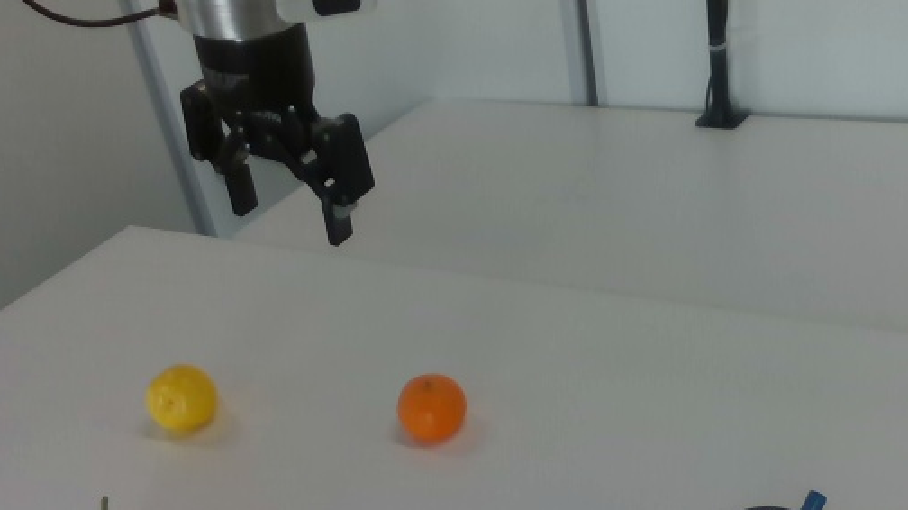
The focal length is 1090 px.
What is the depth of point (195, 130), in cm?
82.1
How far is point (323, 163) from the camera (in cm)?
79.7
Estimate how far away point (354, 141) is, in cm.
77.5
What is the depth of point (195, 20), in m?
0.706
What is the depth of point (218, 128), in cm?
83.7
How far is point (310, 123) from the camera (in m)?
0.770
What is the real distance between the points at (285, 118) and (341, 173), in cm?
5.4
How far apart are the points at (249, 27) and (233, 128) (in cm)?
10.2
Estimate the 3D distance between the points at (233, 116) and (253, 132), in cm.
1.9
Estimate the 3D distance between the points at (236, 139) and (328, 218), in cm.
8.6
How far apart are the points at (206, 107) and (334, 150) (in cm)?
12.2
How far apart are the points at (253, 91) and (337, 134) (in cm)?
6.2
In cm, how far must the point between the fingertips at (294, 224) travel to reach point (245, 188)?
4.9
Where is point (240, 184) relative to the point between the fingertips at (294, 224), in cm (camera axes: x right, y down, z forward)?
-4.1, -3.0, -0.3
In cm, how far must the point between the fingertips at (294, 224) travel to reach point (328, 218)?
5.4
